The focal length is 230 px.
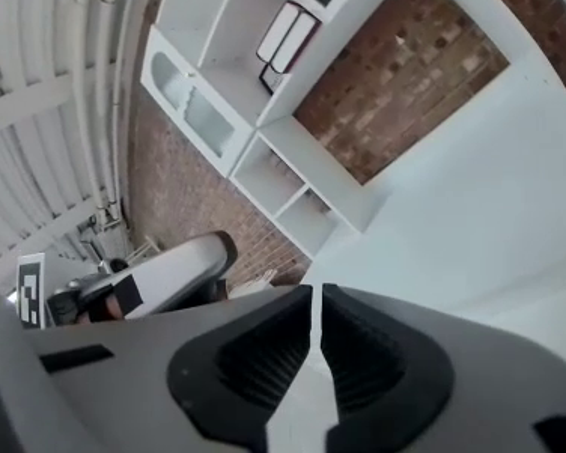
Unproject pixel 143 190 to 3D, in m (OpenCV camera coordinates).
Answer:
(-1.589, -0.349, 2.439)

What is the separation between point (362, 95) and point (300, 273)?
127.8cm

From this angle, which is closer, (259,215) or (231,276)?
(259,215)

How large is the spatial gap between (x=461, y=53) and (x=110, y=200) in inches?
137.58

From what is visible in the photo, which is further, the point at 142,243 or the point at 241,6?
the point at 142,243

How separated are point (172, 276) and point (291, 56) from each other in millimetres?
578

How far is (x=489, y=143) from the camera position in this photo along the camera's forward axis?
41.0 centimetres

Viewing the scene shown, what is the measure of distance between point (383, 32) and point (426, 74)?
0.216 m

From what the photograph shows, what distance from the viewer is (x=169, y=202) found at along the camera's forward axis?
2.202m

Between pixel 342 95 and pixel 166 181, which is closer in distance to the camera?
pixel 342 95

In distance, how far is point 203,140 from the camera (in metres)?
0.884

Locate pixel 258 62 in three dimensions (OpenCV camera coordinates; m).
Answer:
(-0.126, -0.664, 0.788)

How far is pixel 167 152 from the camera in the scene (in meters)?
1.710

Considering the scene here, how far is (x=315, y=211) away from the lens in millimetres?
1071

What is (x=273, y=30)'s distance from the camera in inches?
17.83

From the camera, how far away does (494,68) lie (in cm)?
42.0

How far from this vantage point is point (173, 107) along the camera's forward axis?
0.862 m

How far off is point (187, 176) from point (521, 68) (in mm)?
2003

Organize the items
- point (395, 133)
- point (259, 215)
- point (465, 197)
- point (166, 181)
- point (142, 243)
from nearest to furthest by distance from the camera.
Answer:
point (465, 197)
point (395, 133)
point (259, 215)
point (166, 181)
point (142, 243)

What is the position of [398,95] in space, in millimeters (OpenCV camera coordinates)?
(409, -463, 657)

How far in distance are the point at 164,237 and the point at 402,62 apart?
308.4 centimetres

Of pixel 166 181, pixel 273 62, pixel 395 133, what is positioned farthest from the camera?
pixel 166 181

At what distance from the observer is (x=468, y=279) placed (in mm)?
296
